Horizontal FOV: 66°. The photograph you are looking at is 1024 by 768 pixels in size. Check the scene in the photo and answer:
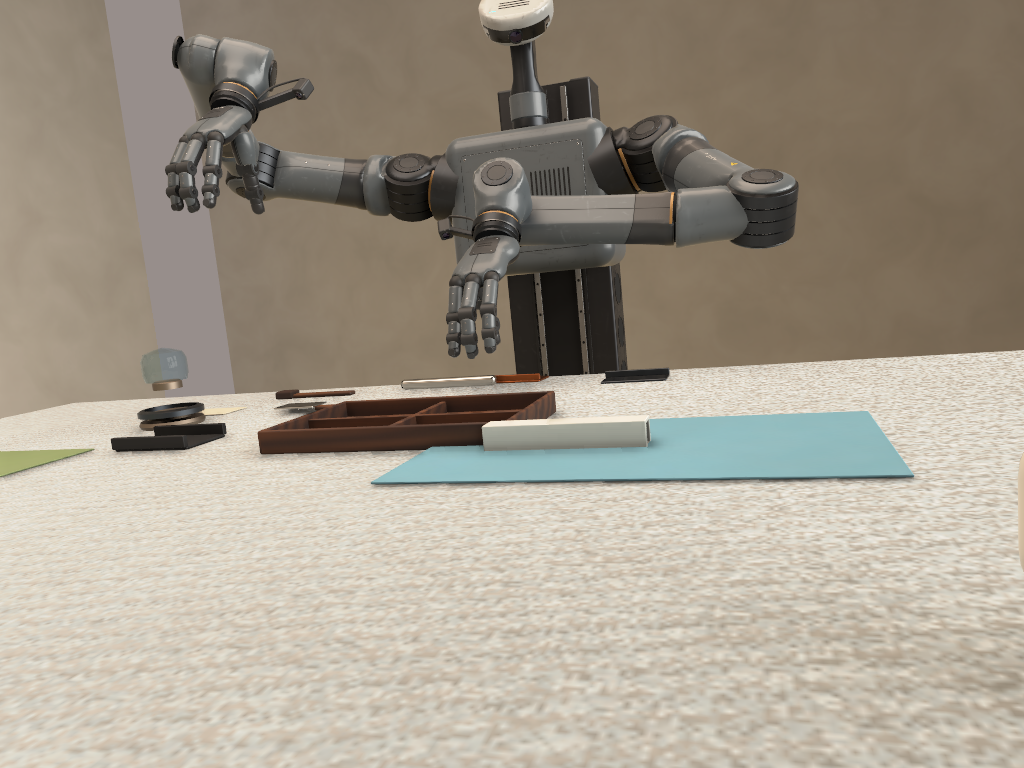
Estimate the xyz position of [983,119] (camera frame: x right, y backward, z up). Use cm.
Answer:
(238.9, -397.3, 134.0)

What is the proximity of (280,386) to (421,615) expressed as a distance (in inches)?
210.57

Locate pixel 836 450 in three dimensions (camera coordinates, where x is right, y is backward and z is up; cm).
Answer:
(21.6, -52.2, -4.4)

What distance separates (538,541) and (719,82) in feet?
14.505

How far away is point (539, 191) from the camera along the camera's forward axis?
131.7cm

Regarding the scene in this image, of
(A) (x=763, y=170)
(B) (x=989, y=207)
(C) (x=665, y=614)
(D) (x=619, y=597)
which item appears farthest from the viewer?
(B) (x=989, y=207)

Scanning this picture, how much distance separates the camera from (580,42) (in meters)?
4.498

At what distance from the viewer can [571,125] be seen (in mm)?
1292

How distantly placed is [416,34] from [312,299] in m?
1.803

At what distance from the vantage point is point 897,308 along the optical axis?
4.221 metres

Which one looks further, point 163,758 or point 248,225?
point 248,225

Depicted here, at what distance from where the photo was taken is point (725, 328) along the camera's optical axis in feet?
14.768

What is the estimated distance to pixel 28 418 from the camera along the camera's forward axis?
117.2 cm

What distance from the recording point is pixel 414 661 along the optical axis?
0.288 m

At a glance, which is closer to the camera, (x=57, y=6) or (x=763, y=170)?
(x=763, y=170)

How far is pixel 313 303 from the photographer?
17.277ft

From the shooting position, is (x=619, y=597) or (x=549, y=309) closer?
(x=619, y=597)

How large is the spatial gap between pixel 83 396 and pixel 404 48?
2739 mm

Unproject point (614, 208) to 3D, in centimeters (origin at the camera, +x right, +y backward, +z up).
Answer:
(13.9, -106.6, 23.9)

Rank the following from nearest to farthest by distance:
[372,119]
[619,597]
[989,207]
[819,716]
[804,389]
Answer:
[819,716], [619,597], [804,389], [989,207], [372,119]

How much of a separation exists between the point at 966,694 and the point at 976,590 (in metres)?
0.082

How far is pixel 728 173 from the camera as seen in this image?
1.081 meters

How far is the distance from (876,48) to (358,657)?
4.625m
